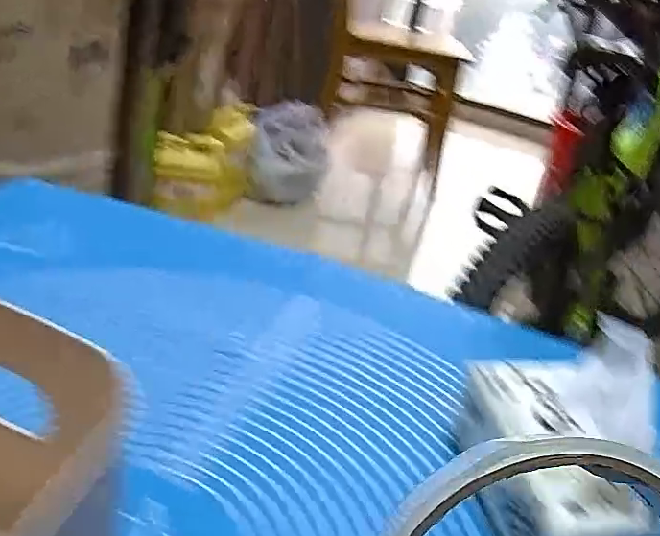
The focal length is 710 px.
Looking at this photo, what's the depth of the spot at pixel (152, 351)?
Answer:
0.46m.
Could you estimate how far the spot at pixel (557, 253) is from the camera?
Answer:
Roughly 0.77m from the viewpoint.
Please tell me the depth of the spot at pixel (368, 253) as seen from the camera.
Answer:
Around 1.75m.
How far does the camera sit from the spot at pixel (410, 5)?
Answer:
Approximately 3.02m.
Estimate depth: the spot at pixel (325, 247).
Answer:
Close to 1.73m.
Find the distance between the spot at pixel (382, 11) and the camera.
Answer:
About 2.75m.
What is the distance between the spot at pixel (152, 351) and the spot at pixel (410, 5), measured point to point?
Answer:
roughly 2.88m
